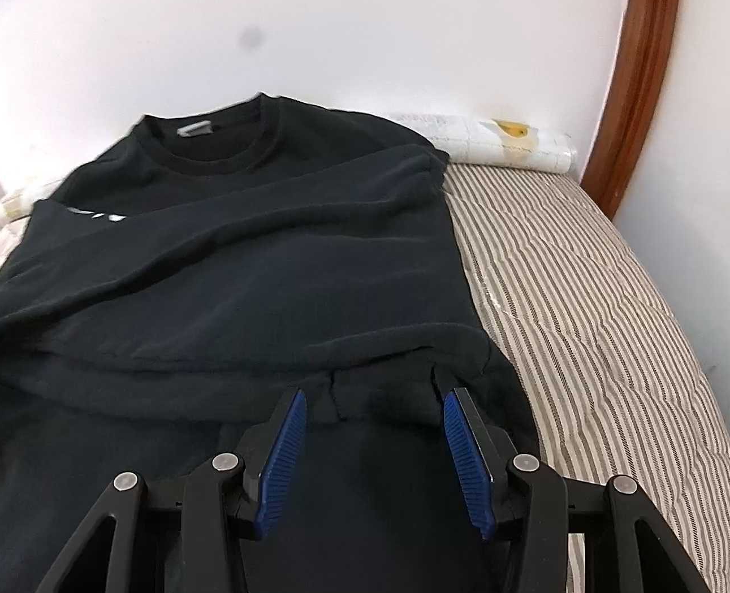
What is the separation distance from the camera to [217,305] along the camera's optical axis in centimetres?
21.9

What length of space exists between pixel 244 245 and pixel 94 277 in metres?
0.148

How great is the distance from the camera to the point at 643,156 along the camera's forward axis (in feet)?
1.178

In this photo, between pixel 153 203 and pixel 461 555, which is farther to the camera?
pixel 153 203

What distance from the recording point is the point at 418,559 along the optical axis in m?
0.126

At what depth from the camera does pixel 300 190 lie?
0.314m

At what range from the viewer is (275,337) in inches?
7.80

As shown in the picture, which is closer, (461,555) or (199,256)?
(461,555)

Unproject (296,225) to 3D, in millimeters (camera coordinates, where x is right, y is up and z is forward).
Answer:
(-53, 56, 266)

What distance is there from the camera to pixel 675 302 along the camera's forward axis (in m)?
0.341

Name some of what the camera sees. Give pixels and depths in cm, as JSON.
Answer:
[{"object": "striped mattress", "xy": [595, 318], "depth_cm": 23.9}]

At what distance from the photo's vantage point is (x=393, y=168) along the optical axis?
315 mm

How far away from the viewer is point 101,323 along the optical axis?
0.215m

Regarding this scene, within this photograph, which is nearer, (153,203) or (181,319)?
(181,319)

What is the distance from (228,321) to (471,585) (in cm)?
20.0

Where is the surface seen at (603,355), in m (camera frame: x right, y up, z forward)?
(0.179, -0.043, 0.217)

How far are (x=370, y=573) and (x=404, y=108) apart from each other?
0.456 m

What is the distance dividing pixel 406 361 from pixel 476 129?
32.2 cm
